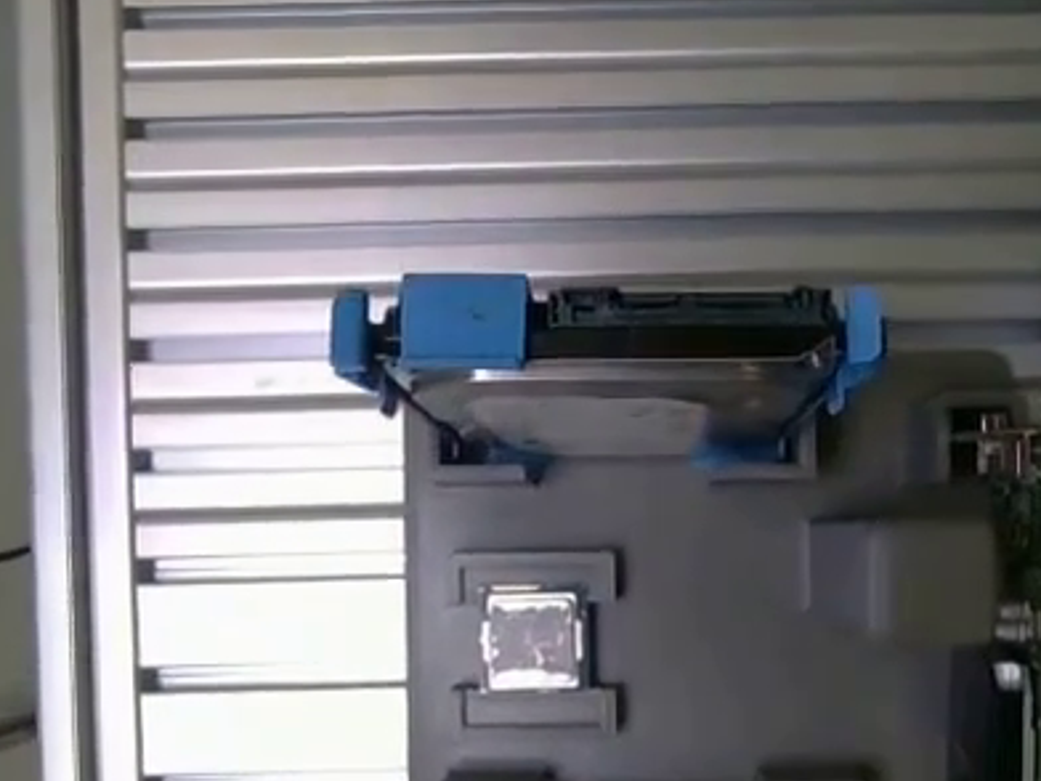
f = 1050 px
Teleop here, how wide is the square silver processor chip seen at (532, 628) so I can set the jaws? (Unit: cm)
3.4 centimeters
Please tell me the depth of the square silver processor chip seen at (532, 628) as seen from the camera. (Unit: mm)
357 millimeters
